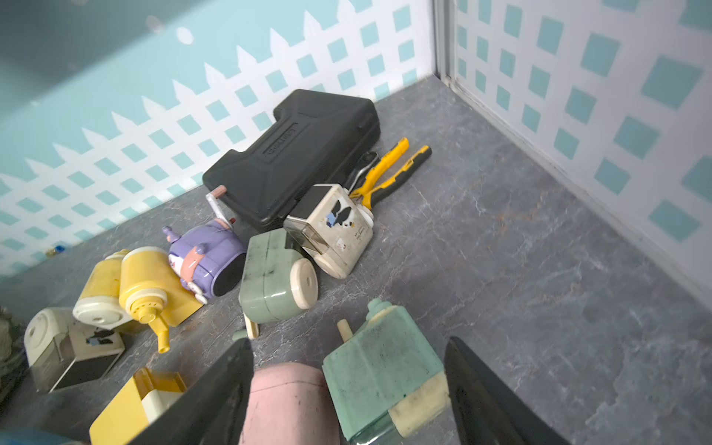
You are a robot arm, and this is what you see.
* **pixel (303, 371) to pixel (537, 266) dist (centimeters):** 22
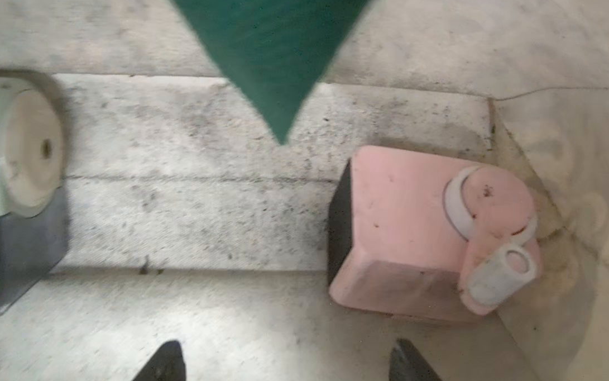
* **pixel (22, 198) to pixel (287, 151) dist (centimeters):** 12
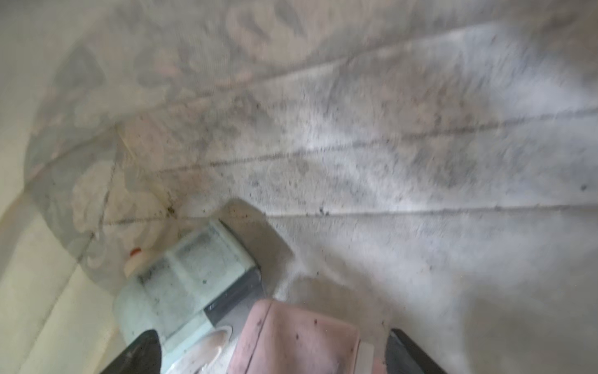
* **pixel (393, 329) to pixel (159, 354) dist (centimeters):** 8
